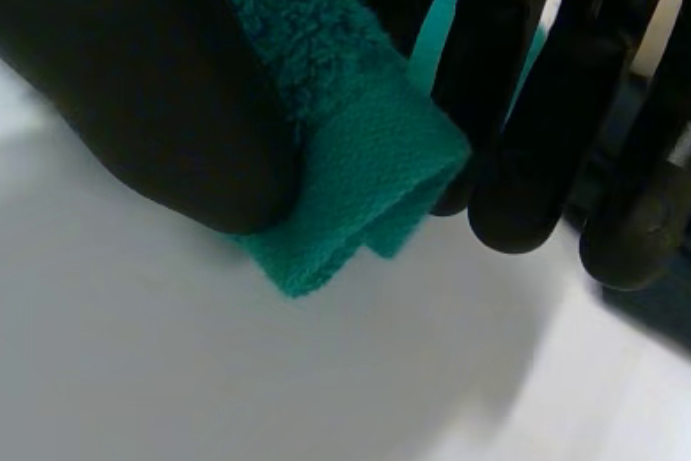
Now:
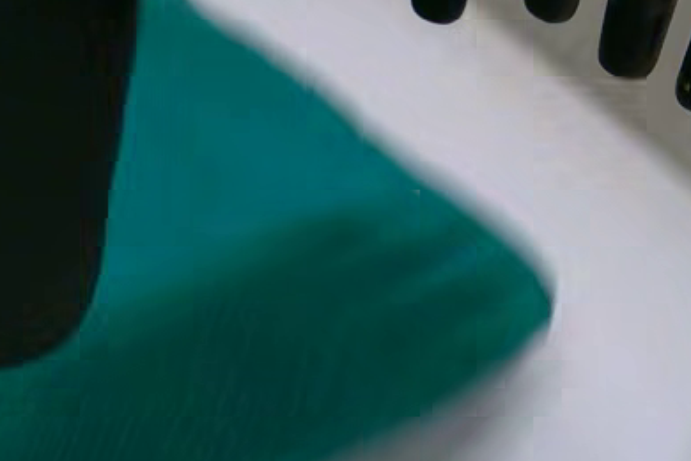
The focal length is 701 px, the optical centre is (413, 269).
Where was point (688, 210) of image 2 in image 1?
out of view
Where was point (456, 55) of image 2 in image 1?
out of view
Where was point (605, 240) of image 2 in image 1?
out of view
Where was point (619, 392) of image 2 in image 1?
out of view
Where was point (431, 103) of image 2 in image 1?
out of view
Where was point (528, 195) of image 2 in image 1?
out of view
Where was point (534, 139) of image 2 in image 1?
out of view
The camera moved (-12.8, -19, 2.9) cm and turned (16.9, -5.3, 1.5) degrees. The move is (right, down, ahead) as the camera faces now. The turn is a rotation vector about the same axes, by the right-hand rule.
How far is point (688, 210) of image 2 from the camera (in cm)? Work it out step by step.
In image 1: out of view, so can't triangulate
Depth ≈ 61.5 cm
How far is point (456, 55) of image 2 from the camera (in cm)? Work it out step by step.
In image 1: out of view, so can't triangulate
Depth ≈ 58.0 cm
